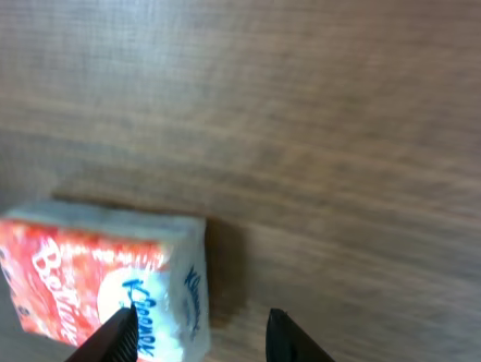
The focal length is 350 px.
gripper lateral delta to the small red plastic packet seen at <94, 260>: 1.2 inches left
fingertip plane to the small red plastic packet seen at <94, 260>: 0.6 inches
